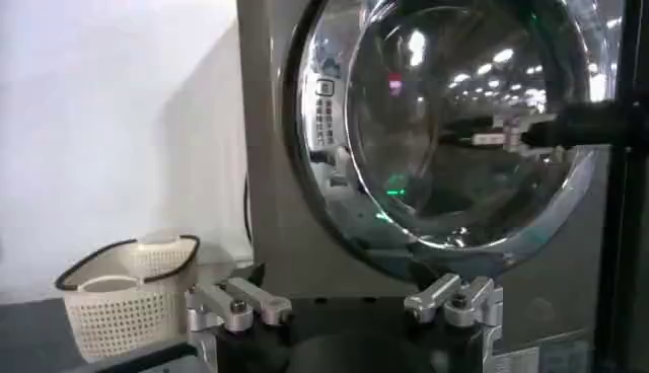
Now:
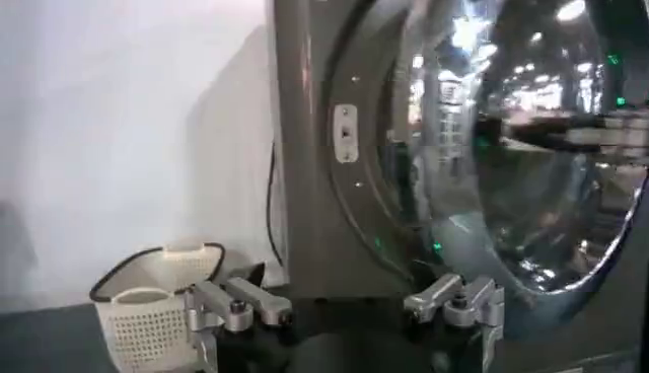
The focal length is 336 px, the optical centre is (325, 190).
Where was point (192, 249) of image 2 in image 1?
[167, 242]
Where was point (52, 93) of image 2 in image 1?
[20, 81]
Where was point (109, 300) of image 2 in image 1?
[75, 288]
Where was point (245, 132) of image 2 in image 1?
[222, 124]
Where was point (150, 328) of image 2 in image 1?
[118, 317]
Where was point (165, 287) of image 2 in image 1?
[135, 275]
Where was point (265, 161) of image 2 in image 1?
[241, 154]
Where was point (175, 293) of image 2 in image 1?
[145, 281]
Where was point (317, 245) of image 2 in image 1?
[280, 226]
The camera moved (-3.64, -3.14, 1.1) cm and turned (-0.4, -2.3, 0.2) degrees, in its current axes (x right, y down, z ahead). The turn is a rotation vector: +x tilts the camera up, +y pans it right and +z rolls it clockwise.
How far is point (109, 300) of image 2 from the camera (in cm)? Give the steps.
Same point in image 1: (75, 288)
Lens distortion: small
Corrected for the turn = (75, 288) rotated by (0.4, 2.3, -0.2) degrees = (96, 284)
Disparity in y = 284 - 300 = -16 px
Pixels from centre = 284 - 190 = 94 px
Depth = (focal length · move down - pixels from centre · move ahead) / disparity = (336 · (-3.14) - 94 · 1.1) / (-16) = (-1055.04 - 103.4) / (-16) = -1158.44 / (-16) = 72.4 cm
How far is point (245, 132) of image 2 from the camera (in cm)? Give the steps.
Same point in image 1: (222, 124)
Lens distortion: small
Corrected for the turn = (222, 124) rotated by (0.4, 2.3, -0.2) degrees = (236, 123)
Disparity in x = 236 - 245 = -9 px, too small to triangulate
Depth by eye ≈ 115.8 cm
